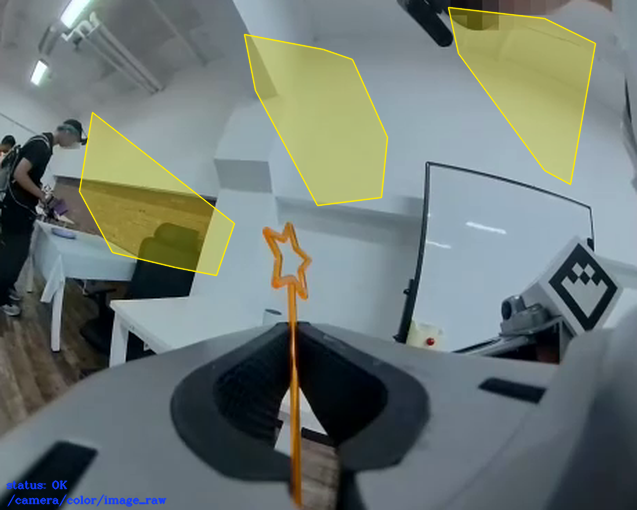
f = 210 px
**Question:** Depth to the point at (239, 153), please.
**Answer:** 1.1 m

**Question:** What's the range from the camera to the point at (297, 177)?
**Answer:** 1.2 m

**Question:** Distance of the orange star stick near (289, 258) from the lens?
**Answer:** 1.3 m

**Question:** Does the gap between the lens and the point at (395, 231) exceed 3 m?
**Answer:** nope

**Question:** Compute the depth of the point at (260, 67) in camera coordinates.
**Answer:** 0.9 m

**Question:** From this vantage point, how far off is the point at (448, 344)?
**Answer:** 0.8 m

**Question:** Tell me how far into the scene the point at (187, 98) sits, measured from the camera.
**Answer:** 1.5 m

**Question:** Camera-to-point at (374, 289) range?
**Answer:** 1.2 m

